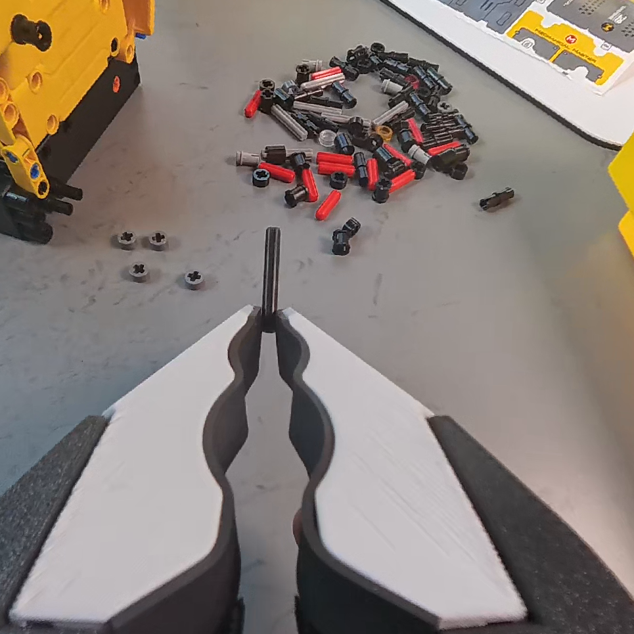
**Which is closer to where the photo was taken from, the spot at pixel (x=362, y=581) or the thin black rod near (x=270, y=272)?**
The spot at pixel (x=362, y=581)

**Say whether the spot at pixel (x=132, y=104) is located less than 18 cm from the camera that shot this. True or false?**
False

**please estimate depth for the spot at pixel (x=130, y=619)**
Approx. 6 cm

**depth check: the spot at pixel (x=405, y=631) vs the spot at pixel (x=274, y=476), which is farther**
The spot at pixel (x=274, y=476)

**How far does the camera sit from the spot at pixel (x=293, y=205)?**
Approx. 23 cm

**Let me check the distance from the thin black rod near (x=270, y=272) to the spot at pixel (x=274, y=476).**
Approx. 7 cm

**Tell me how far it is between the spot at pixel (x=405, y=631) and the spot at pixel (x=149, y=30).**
Approx. 24 cm

